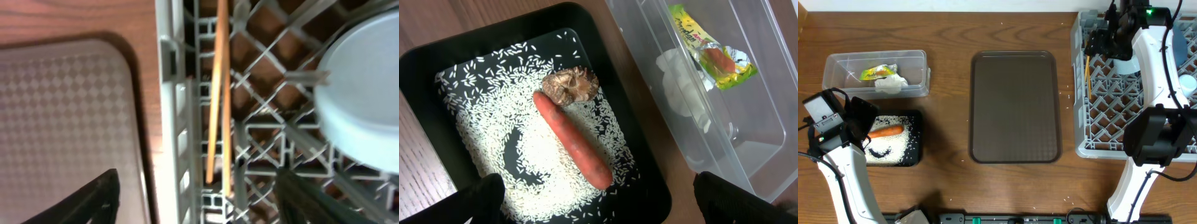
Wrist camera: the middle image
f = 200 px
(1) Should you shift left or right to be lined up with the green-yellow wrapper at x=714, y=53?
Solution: Right.
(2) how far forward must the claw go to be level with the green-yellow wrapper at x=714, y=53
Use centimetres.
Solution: 17.4 centimetres.
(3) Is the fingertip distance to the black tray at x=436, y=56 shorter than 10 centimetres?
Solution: No.
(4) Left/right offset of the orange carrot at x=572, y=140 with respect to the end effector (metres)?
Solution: 0.029 metres left.
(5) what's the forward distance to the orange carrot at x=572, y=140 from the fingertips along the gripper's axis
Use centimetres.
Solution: 11.5 centimetres.
